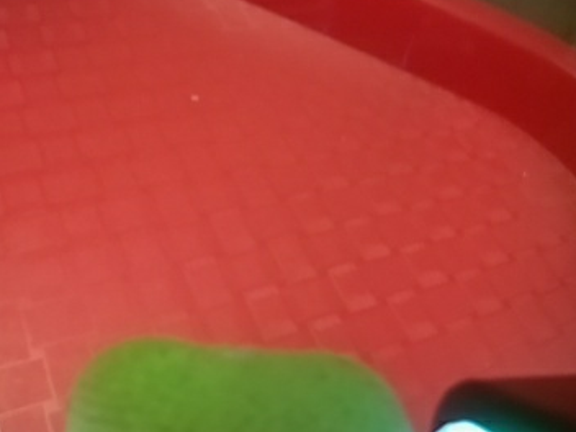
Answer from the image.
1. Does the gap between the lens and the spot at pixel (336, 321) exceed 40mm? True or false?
True.
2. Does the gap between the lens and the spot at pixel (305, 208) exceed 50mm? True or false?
True.
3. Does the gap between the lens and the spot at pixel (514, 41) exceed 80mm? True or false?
True.
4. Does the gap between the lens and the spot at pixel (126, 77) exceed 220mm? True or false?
False.
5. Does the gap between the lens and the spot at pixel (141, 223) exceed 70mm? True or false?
True.
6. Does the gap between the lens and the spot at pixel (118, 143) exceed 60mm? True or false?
True.
